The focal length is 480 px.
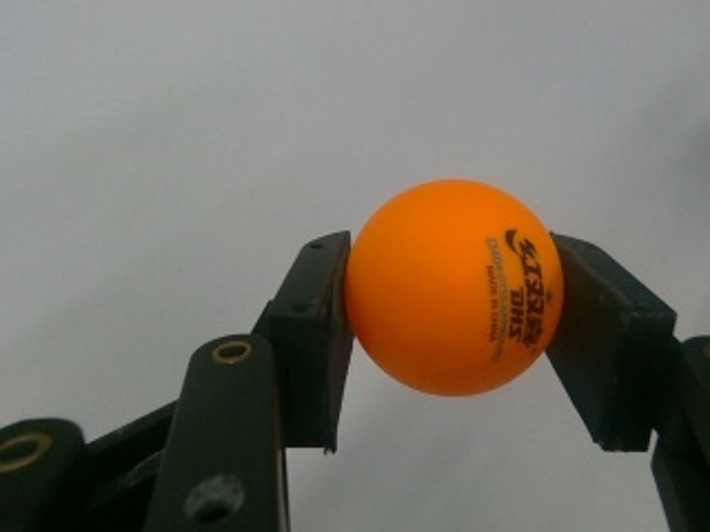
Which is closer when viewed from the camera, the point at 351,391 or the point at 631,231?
the point at 351,391

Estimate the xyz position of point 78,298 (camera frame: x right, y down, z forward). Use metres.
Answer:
(-0.103, 0.012, 0.190)

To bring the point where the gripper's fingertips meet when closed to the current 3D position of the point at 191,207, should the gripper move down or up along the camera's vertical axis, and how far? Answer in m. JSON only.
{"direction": "up", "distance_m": 0.027}

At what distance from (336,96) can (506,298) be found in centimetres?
19.1

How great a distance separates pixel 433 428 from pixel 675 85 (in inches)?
10.63

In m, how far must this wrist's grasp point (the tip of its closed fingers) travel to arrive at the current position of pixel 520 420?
0.12

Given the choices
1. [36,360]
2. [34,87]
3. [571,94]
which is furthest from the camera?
[571,94]

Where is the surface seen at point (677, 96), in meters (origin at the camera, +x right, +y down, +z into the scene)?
(0.204, -0.107, 0.285)

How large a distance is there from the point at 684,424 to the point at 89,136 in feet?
0.77

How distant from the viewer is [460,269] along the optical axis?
81mm

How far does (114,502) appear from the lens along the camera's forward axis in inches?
2.51

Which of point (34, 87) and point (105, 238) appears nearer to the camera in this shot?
point (105, 238)

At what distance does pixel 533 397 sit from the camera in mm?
199

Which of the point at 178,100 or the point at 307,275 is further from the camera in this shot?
the point at 178,100

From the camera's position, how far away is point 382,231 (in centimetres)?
8.9

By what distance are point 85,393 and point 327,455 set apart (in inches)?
3.47

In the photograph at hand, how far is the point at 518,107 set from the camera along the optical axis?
0.26 metres

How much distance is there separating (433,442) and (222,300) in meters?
0.10

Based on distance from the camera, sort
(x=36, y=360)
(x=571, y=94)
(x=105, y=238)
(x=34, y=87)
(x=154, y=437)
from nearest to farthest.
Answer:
(x=154, y=437) → (x=36, y=360) → (x=105, y=238) → (x=34, y=87) → (x=571, y=94)

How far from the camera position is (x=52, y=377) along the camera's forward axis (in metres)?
0.18

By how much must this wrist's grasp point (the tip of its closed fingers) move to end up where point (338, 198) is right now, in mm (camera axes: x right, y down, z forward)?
(-27, -33, 112)

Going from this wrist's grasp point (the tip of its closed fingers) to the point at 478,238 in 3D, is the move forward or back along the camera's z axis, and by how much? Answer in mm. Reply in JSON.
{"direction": "back", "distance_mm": 27}

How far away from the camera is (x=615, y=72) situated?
0.28m

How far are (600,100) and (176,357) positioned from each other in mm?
265

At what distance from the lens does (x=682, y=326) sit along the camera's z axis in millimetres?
224

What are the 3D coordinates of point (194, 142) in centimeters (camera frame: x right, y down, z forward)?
(-7.1, -5.5, 22.3)

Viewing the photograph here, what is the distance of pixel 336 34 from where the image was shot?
0.26m
